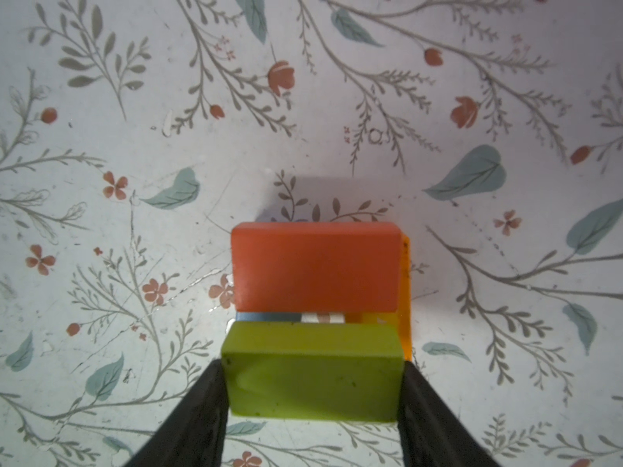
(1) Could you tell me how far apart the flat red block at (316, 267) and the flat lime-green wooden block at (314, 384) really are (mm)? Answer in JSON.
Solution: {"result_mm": 36}
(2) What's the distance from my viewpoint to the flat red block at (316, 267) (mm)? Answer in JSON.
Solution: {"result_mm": 92}
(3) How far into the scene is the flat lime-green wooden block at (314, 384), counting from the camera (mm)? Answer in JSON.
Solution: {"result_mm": 88}
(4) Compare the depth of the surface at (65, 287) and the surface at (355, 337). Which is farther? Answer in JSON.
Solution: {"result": "surface at (65, 287)"}
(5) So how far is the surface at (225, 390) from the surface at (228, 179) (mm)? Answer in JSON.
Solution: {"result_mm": 79}
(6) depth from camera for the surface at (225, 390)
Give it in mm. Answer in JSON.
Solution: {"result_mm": 91}
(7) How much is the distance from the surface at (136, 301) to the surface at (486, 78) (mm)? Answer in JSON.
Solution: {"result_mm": 185}
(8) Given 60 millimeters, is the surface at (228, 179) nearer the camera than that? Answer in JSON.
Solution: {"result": false}
